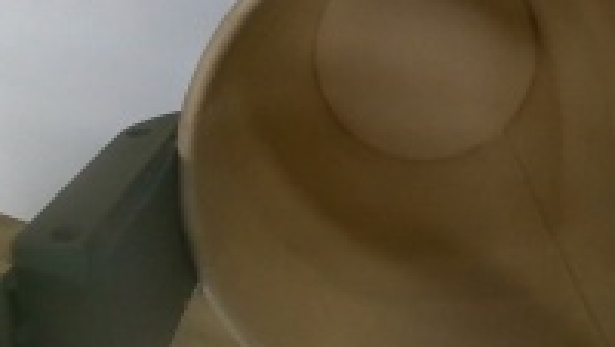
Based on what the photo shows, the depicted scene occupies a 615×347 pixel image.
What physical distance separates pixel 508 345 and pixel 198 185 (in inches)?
1.79

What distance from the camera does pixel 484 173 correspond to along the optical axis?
5.65 inches

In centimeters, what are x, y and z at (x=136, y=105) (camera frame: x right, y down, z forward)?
(-9.3, -3.9, 38.0)

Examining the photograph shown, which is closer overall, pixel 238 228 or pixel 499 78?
pixel 238 228

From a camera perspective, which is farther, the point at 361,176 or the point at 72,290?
the point at 361,176

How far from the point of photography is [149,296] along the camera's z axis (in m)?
0.078

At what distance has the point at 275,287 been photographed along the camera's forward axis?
9.1 centimetres

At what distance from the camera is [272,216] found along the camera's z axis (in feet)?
0.326

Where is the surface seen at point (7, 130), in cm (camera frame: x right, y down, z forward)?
(-16.6, -2.5, 39.1)

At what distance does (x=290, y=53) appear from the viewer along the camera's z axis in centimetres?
12.7

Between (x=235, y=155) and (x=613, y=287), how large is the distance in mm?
53

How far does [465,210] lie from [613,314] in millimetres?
51

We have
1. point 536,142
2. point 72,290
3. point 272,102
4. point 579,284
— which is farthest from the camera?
point 536,142

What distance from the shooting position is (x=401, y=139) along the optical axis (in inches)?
6.26

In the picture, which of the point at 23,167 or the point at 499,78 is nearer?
the point at 499,78

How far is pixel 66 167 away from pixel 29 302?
34.8 centimetres

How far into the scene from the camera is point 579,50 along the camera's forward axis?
106 millimetres

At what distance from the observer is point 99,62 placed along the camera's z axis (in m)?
0.371

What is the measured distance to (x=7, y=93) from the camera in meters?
0.382

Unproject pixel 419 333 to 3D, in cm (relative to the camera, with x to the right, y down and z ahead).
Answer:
(1.6, 2.2, 9.4)

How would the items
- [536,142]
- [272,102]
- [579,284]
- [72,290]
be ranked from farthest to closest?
[536,142]
[272,102]
[579,284]
[72,290]

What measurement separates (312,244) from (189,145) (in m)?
0.032

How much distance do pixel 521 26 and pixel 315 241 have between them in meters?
0.073
